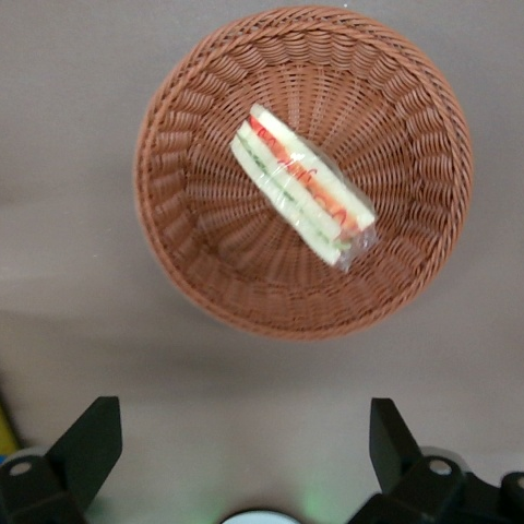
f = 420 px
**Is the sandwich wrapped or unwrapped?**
It is wrapped in clear plastic.

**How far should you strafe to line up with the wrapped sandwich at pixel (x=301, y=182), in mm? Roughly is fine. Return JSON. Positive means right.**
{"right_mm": 30}

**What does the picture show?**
A wrapped sandwich lies in a round brown woven basket on a grey surface, with black gripper fingers at the bottom of the view.

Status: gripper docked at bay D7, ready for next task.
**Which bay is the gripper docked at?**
The gripper is docked at bay D7.

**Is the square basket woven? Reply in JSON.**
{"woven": true, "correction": "The basket is round, not square."}

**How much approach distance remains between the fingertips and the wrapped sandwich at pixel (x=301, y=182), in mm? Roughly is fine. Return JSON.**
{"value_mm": 177}

